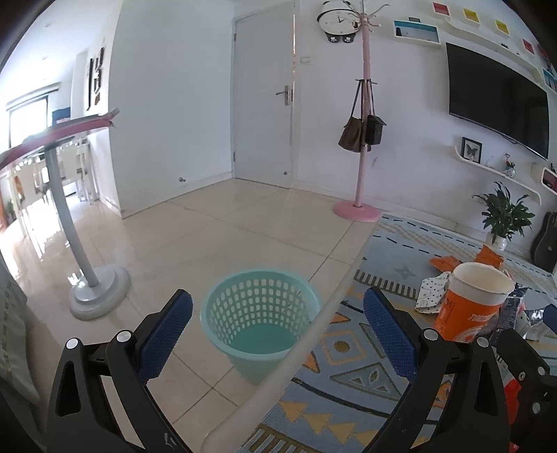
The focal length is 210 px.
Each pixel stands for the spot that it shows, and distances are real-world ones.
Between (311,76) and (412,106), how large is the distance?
0.87m

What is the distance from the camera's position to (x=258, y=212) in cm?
152.1

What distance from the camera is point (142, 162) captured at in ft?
4.80

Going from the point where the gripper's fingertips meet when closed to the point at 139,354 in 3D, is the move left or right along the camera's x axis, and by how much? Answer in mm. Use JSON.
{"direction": "left", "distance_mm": 49}

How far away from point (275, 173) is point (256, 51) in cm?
135.5

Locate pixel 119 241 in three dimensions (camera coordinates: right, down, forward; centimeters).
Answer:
(-104.4, 6.5, 112.7)

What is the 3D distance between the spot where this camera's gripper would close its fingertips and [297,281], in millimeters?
398

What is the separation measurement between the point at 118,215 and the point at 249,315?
1.61 meters

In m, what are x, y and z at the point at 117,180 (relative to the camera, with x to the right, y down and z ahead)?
(-1.283, -0.405, 1.326)

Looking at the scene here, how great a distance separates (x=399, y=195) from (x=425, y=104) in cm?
78.2

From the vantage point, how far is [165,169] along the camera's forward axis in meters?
1.67

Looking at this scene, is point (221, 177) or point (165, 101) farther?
point (221, 177)

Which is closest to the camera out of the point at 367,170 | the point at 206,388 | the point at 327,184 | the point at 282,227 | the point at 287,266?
the point at 206,388

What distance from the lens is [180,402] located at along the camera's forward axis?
1.297ft

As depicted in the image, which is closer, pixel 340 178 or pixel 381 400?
pixel 381 400

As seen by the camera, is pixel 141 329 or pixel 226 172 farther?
pixel 226 172

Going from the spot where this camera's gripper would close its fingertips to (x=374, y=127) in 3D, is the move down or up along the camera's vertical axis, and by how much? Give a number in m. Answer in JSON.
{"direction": "up", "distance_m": 0.717}

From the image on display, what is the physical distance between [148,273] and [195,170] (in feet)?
4.47

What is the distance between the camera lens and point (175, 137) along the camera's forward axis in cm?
165.3

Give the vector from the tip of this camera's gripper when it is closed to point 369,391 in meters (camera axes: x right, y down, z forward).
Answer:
(0.091, 0.124, 0.024)

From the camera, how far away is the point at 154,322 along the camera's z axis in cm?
7.1

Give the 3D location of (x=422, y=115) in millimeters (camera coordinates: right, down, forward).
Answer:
(1074, -860, 1149)

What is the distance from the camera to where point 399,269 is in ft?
1.10

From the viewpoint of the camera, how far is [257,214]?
4.898 feet

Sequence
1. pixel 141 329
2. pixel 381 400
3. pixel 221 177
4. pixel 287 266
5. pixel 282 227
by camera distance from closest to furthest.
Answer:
pixel 141 329
pixel 381 400
pixel 287 266
pixel 282 227
pixel 221 177

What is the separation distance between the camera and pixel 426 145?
1233 mm

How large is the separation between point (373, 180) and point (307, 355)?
1.67 meters
